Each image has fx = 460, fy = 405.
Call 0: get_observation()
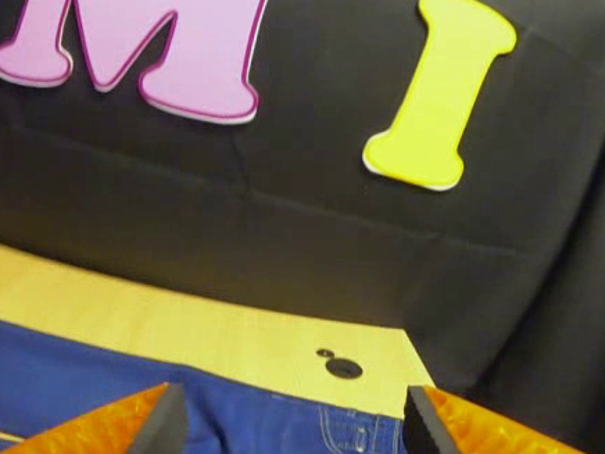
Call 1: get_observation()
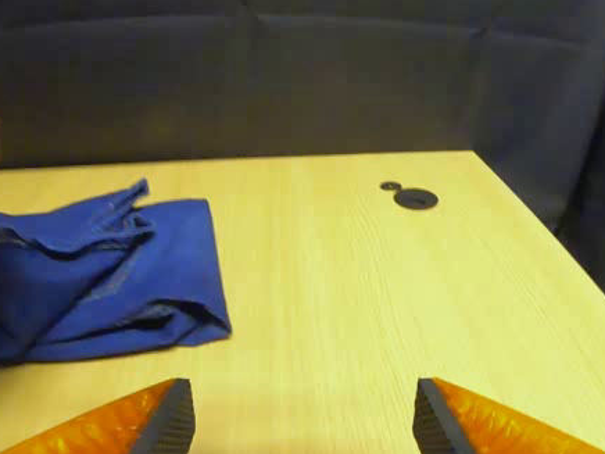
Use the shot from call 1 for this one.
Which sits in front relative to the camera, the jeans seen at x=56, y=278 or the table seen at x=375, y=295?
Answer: Going with the jeans.
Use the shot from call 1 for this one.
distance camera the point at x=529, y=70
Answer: Somewhere near 51.9 centimetres.
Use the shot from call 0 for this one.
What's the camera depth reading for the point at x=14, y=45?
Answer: 43.2 centimetres.
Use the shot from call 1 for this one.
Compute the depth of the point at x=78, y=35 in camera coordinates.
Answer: 42.6 centimetres.
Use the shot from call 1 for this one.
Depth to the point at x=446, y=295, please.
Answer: 37.4 centimetres from the camera.
